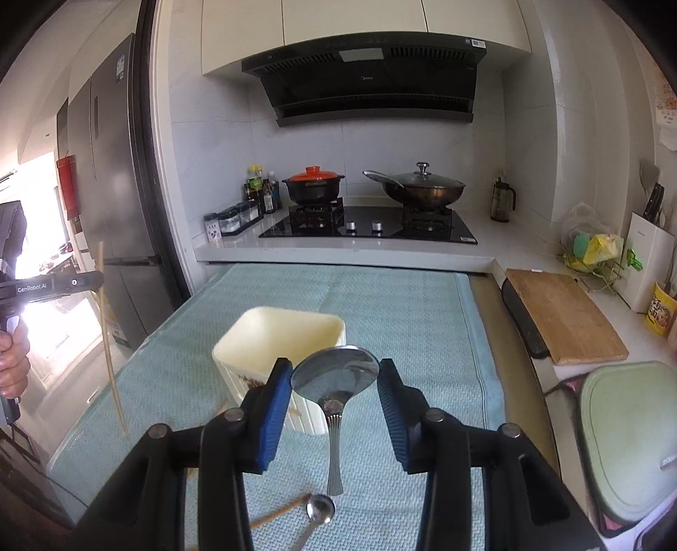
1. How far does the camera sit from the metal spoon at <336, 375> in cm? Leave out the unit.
10.7
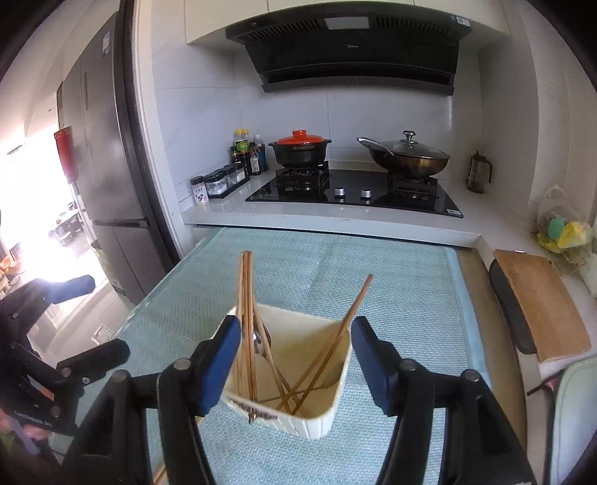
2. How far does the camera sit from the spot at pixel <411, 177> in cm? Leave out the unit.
70.5
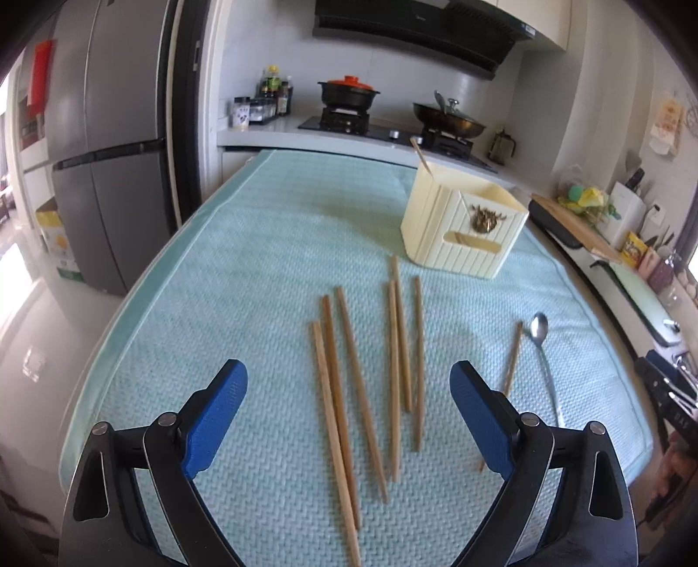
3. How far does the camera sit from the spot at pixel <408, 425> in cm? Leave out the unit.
20.4
